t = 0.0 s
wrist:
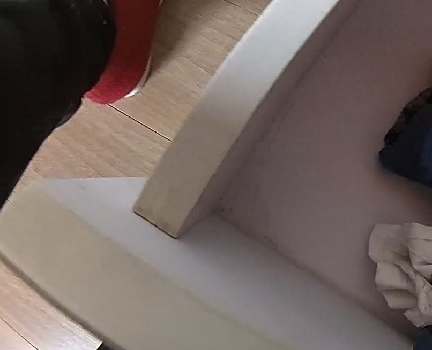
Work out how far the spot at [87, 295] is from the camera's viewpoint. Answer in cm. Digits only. 7.5
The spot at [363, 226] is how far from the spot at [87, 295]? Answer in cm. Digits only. 16.2
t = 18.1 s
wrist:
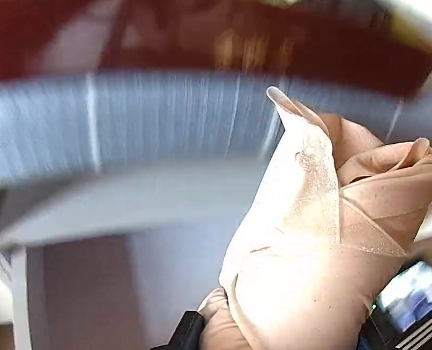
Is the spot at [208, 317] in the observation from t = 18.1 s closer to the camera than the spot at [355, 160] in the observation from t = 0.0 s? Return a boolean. true
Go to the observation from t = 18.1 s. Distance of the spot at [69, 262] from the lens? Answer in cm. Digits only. 40.1
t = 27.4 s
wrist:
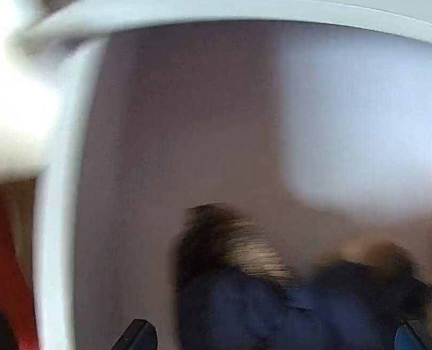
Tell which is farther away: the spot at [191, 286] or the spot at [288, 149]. spot at [288, 149]
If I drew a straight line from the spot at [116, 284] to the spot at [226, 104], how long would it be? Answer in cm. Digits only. 15.2
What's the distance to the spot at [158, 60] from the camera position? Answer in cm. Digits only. 26.3
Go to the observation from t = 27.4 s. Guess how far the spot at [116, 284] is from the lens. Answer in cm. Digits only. 20.3
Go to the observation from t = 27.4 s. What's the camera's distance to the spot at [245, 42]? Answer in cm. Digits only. 26.8
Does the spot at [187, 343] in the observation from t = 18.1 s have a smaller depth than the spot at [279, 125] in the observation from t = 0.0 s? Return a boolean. true
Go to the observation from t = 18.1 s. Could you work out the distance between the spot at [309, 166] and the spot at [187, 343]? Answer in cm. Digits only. 6.8
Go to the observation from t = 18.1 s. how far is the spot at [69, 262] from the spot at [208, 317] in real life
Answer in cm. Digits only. 36.0
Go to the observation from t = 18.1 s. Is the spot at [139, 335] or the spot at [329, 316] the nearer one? spot at [329, 316]
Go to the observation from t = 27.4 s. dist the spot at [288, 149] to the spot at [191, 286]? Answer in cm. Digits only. 11.9
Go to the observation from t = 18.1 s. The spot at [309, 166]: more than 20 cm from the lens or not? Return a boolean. false
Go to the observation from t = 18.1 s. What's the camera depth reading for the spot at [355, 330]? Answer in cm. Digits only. 8.7
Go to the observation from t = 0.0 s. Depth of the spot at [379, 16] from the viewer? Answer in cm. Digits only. 18.6
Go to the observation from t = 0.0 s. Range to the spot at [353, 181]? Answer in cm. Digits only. 18.6
